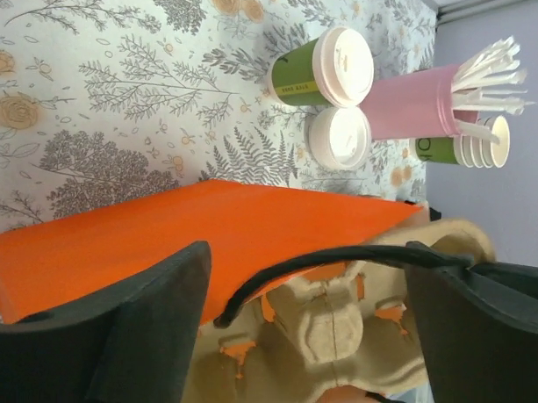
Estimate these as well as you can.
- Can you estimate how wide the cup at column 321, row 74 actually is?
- Around 0.076 m.
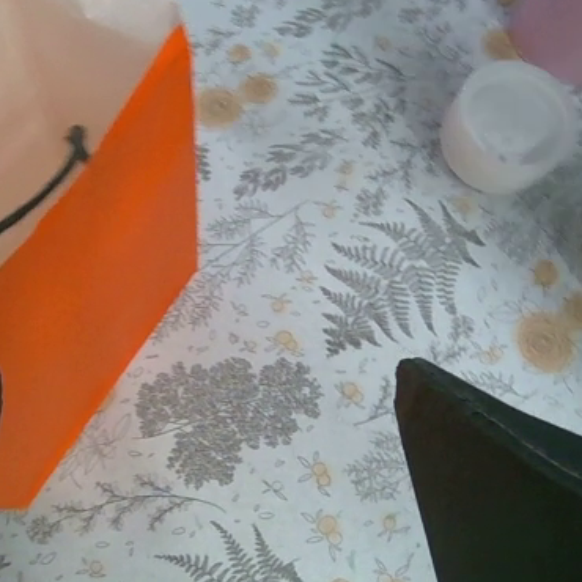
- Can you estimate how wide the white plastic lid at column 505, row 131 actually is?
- Around 0.106 m.
